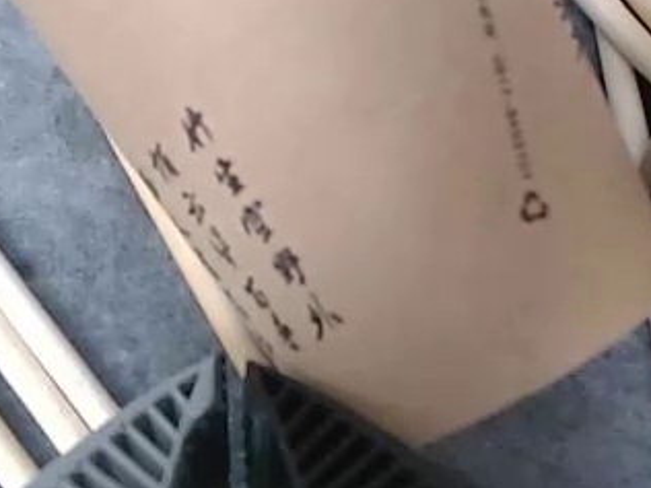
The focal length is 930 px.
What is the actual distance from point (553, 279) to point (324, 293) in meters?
0.03

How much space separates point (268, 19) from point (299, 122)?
12 mm

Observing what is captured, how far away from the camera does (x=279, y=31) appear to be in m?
0.10

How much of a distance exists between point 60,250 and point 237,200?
0.186ft

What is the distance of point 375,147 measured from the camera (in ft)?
0.34

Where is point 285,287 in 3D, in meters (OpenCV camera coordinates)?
(-0.005, 0.005, 0.113)

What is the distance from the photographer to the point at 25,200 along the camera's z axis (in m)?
0.16

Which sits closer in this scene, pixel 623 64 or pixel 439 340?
pixel 439 340

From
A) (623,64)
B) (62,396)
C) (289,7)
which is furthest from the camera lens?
(623,64)

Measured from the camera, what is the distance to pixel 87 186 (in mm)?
158

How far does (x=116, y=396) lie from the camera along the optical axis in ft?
0.49

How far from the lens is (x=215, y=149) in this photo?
4.25 inches

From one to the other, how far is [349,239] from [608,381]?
0.07m

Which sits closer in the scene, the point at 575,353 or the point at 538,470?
the point at 575,353

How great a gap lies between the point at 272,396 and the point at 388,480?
23mm

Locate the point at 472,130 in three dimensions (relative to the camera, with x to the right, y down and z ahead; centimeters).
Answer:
(1.7, -1.3, 10.6)

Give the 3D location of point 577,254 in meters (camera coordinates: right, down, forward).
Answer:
(0.030, 0.001, 0.110)

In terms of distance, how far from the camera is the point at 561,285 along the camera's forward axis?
0.360 ft

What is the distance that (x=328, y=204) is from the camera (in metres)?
0.11

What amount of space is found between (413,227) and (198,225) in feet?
0.09

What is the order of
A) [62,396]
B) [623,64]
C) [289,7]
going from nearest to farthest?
[289,7] < [62,396] < [623,64]

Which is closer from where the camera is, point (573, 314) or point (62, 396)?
point (573, 314)

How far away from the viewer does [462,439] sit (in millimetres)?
155
